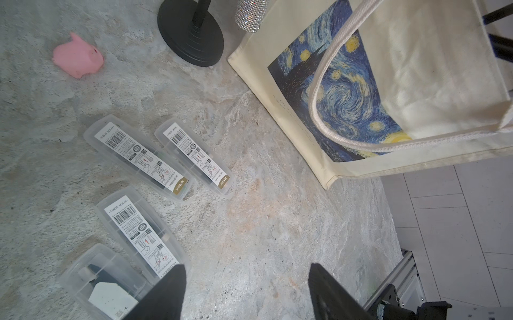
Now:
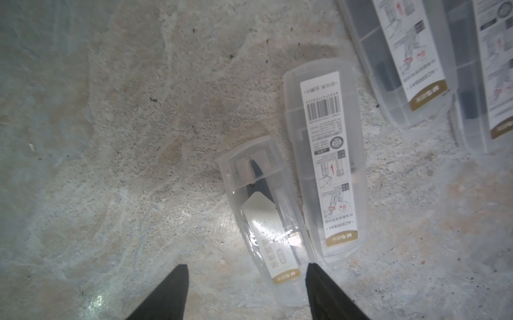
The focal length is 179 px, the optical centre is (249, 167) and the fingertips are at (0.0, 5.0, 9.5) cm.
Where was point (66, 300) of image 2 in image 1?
out of view
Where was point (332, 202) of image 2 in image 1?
[156, 259]
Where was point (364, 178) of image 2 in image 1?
[172, 235]
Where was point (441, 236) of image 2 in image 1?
[239, 238]
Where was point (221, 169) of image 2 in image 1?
[65, 284]
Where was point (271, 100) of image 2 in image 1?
[93, 222]
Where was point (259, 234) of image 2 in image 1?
[111, 311]
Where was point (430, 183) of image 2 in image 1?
[216, 216]
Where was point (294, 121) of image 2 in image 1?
[110, 228]
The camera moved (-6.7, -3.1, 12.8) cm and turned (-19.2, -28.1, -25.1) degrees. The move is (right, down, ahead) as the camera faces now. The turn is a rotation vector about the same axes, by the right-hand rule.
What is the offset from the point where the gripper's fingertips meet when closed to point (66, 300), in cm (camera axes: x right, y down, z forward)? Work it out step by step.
Match in image 1: out of view, so can't triangulate
Depth by eye ≈ 14.6 cm
Right of the camera ≈ -15.0 cm
Down from the camera ≈ 10.2 cm
Offset = (right, down, depth) − fingertips = (-15.0, 10.2, 14.6) − (0.0, 5.0, 9.5) = (-15.0, 5.2, 5.1) cm
Between the fingers? no
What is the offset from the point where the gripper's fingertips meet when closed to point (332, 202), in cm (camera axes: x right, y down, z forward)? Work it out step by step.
Match in image 1: (156, 259)
Lens distortion: small
With the camera's turn undone = (156, 259) rotated by (19.2, 28.1, 25.1) degrees = (240, 165)
Parallax in x = 240 − 332 = -92 px
Pixels from centre = 240 − 249 = -9 px
Depth = (focal length × move right − pixels from centre × move ahead) ÷ parallax = (179 × (-6.7) − (-9) × 12.8) ÷ (-92) = (-1199.3 − (-115.2)) ÷ (-92) = -1084.1 ÷ (-92) = 11.8 cm
Right of the camera ≈ 5.5 cm
Down from the camera ≈ 2.1 cm
Offset = (right, down, depth) − fingertips = (5.5, 2.1, 11.8) − (0.0, 5.0, 9.5) = (5.5, -2.9, 2.3) cm
Between the fingers? no
